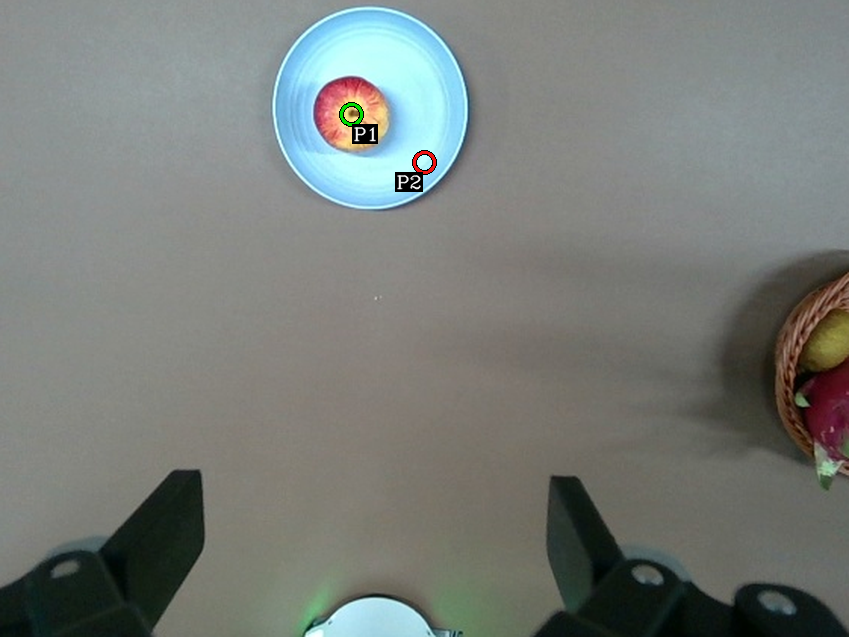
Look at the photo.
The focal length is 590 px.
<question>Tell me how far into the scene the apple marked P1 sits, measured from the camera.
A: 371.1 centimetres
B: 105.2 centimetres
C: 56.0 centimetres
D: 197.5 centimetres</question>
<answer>C</answer>
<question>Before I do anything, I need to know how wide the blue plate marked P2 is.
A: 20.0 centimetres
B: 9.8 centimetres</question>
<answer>A</answer>
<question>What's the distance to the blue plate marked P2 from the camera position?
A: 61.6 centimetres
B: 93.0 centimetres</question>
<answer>A</answer>
